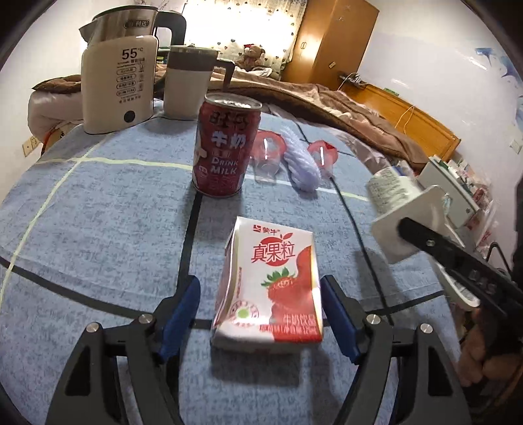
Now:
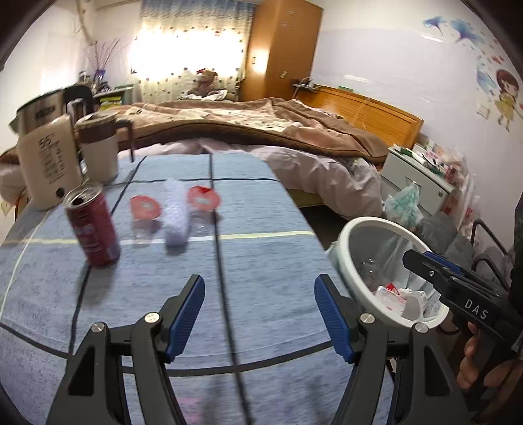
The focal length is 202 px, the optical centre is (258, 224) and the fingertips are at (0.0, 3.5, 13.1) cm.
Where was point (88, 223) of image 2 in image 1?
[240, 134]
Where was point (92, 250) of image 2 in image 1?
[224, 170]
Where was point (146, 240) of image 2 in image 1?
[270, 179]
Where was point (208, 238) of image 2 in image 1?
[331, 191]
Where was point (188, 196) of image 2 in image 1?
[306, 148]
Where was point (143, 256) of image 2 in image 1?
[274, 194]
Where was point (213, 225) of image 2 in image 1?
[331, 181]
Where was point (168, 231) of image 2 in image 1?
[310, 173]
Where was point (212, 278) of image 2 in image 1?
[350, 227]
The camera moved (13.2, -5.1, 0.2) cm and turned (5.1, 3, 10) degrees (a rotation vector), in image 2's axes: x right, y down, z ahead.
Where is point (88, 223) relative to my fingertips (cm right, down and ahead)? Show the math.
Same point in image 1: (240, 134)
Lens distortion: too large to triangulate
Depth by eye ≈ 14.2 cm
Right of the camera ≈ -16.3 cm
Down from the camera ≈ -0.1 cm
From the fingertips = (right, down, depth) − fingertips = (-16.3, -0.1, 14.2) − (0.0, 3.5, 13.1) = (-16.3, -3.6, 1.1) cm
Between the fingers? no
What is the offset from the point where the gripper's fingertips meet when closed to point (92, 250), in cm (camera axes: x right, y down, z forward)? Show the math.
Same point in image 1: (224, 170)
Lens distortion: too large to triangulate
Depth by eye ≈ 15.7 cm
Right of the camera ≈ -17.3 cm
Down from the camera ≈ 2.7 cm
From the fingertips = (right, down, depth) − fingertips = (-17.3, 2.7, 15.7) − (0.0, 3.5, 13.1) = (-17.3, -0.8, 2.6) cm
Between the fingers? no
